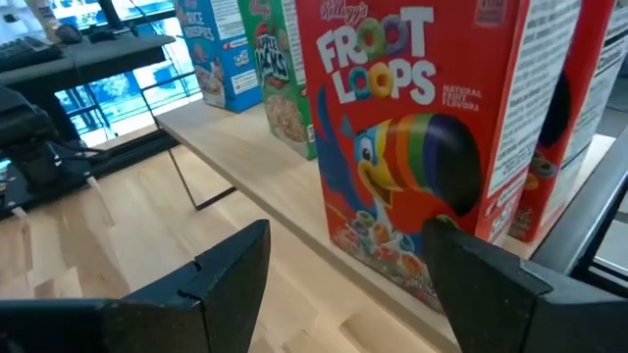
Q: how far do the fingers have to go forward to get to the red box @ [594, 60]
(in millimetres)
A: 16
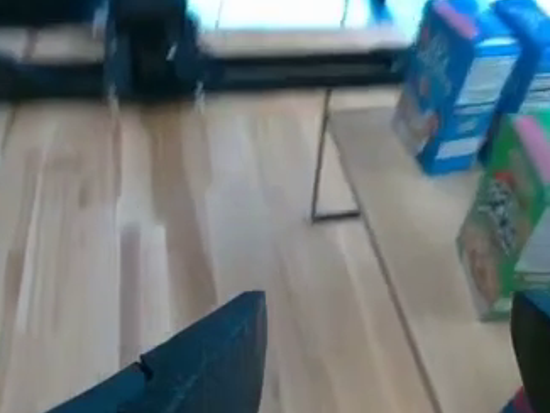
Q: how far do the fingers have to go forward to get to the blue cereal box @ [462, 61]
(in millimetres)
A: 306
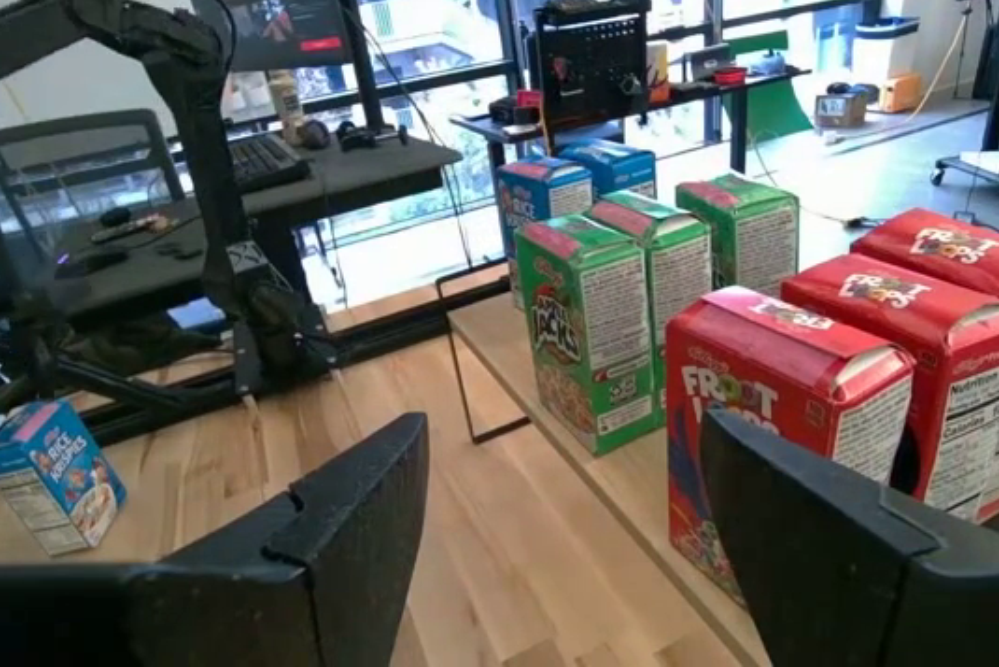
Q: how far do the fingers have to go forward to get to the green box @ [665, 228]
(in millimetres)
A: 216
